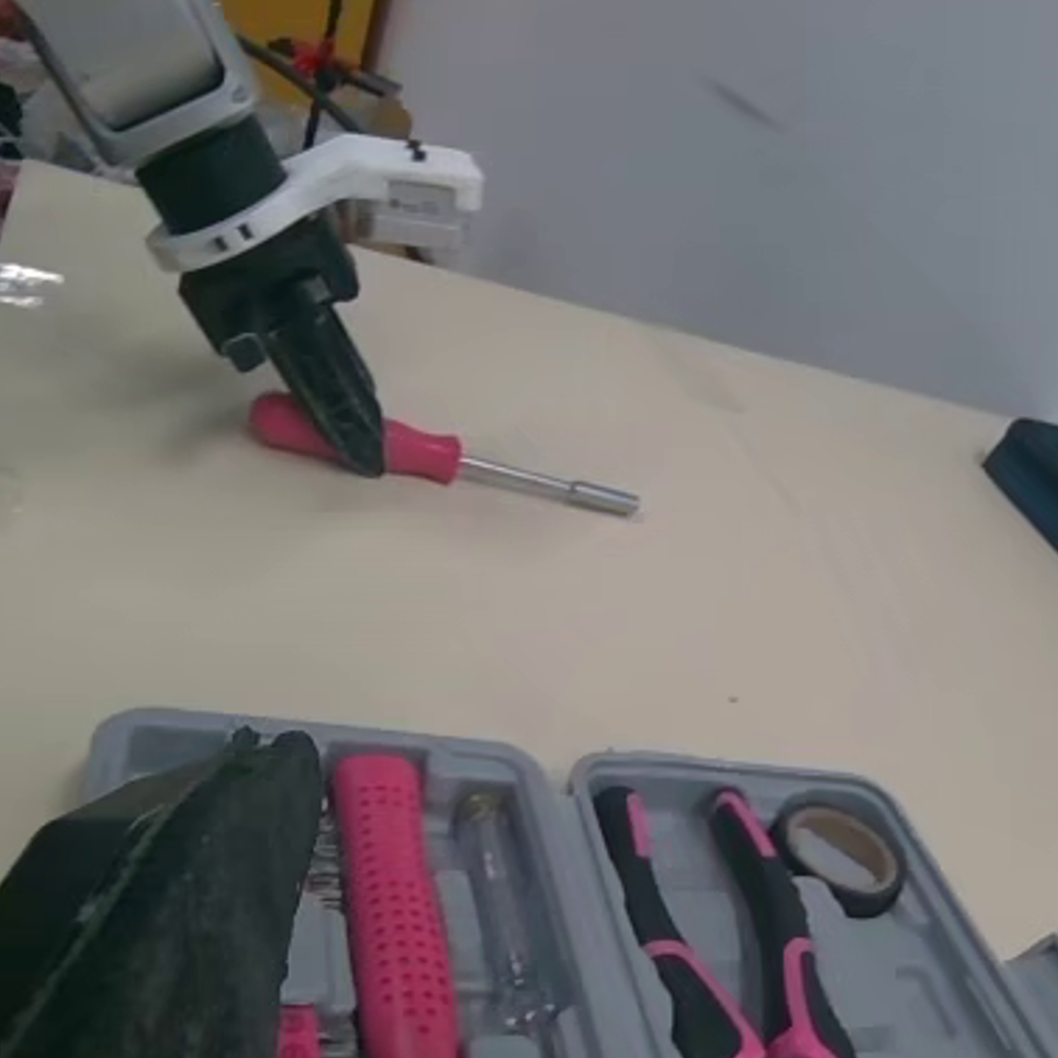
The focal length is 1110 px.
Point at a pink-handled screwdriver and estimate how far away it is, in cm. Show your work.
Position in the image: (393, 911)
Endpoints: (364, 1042), (458, 1031)
Size in pixels = √((458 − 364)² + (1042 − 1031)²) = 95 px
True size ≈ 2.1 cm
Distance from the camera = focal length × true size / size in pixels = 1110 × 2.1 / 95 = 24.5 cm
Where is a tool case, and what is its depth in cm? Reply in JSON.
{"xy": [978, 1051], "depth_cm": 31.6}
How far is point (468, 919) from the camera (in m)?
0.28
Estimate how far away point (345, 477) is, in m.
0.46
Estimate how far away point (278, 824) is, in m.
0.09
